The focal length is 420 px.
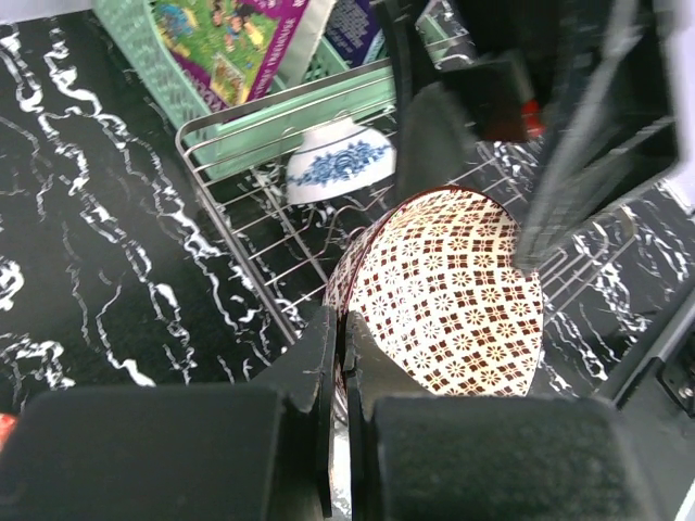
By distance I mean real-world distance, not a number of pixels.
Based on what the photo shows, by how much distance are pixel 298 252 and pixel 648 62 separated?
1.143 ft

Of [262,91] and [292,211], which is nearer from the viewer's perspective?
[262,91]

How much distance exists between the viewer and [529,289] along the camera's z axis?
198 millimetres

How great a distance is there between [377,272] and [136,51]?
414 mm

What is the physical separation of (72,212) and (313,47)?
0.291m

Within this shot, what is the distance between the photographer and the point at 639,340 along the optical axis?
1.870 feet

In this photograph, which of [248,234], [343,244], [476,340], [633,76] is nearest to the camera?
[633,76]

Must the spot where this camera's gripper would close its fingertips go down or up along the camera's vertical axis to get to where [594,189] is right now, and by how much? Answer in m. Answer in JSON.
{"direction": "up", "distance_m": 0.050}

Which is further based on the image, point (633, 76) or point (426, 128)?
point (426, 128)

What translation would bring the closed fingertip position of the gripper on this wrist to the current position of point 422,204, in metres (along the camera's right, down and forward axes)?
(0.031, -0.043, 0.019)

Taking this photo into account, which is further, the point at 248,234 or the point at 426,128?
the point at 248,234

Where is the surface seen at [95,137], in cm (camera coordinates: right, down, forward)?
(-25.8, -12.9, 42.6)

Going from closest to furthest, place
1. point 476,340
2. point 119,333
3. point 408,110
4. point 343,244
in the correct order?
1. point 476,340
2. point 408,110
3. point 119,333
4. point 343,244

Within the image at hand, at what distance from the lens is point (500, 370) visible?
197 mm

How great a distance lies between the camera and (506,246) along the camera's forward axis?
0.635 ft

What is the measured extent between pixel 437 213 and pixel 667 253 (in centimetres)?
66.2

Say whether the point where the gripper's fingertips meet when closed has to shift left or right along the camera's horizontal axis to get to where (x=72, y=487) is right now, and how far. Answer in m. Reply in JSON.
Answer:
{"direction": "left", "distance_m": 0.017}

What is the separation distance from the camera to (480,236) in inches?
7.53

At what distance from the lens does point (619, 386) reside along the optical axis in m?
0.531

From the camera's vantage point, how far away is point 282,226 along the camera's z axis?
0.458 meters

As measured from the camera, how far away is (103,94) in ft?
1.461

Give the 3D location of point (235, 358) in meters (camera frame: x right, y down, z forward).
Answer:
(-0.106, 0.088, 0.395)

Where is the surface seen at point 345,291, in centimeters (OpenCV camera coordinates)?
(-0.1, 0.9, 14.7)

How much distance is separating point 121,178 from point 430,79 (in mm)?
331

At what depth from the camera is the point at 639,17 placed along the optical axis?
141mm

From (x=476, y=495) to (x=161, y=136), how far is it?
0.489 meters

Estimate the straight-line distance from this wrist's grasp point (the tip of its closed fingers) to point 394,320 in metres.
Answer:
0.050
